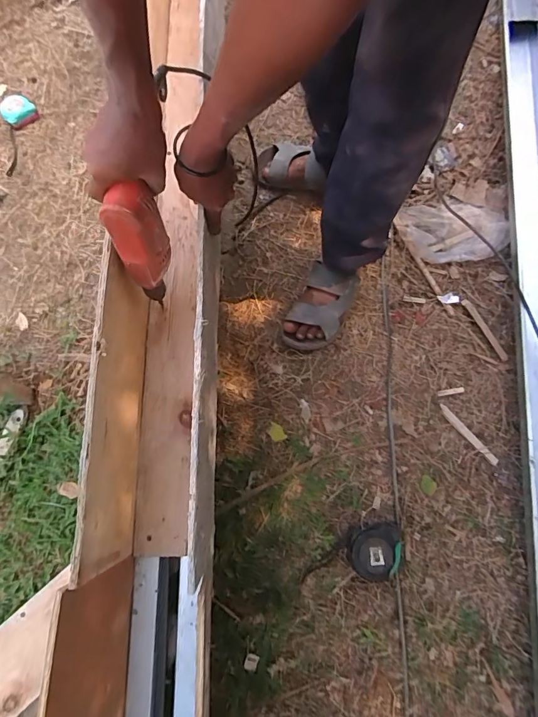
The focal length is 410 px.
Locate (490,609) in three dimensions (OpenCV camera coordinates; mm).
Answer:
(375, 425, 697)

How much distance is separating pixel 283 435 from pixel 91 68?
987 mm

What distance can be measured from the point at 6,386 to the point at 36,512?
0.760ft

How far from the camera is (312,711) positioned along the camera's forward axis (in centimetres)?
66.0

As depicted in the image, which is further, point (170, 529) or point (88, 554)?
point (170, 529)

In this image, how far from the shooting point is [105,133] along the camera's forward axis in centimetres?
41.1

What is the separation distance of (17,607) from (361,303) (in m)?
0.830

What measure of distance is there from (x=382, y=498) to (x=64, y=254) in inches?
30.93

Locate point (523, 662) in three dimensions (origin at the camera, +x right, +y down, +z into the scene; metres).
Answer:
(0.414, 0.495, 0.670)

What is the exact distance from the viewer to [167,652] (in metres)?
0.624

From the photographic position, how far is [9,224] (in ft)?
2.827

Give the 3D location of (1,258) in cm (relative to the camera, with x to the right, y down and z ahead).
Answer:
(-54.5, -20.4, 84.0)

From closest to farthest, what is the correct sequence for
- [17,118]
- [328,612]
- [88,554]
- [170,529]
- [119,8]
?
[119,8]
[88,554]
[170,529]
[328,612]
[17,118]

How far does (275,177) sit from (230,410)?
0.513 meters

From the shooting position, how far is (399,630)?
694mm

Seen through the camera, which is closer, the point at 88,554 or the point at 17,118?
the point at 88,554

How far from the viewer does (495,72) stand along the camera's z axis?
3.243 feet

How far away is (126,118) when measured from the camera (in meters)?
0.397

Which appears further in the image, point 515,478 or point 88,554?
point 515,478

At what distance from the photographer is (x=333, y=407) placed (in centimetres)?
79.5

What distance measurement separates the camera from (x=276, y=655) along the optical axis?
0.675 metres

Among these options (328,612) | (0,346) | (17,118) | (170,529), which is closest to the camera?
(170,529)

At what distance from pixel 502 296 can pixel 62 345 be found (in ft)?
2.971
